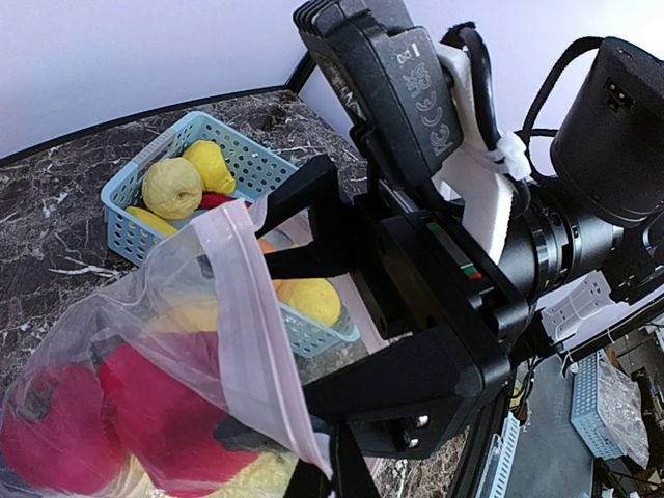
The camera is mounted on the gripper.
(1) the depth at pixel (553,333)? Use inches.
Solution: 20.2 in.
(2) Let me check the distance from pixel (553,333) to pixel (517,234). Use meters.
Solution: 0.521 m.
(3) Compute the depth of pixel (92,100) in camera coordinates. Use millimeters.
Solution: 402 mm.
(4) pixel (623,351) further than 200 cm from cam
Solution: Yes.
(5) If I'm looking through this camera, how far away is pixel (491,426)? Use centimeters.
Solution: 50.0 cm.
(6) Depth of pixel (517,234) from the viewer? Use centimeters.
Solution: 12.8 cm.
